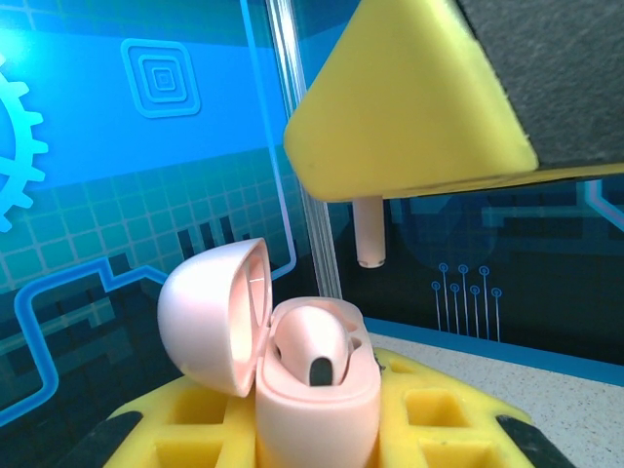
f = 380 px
The pinkish earbud is roughly 1.2 centimetres across.
The camera sees the pink charging case at a depth of 5.5 centimetres.
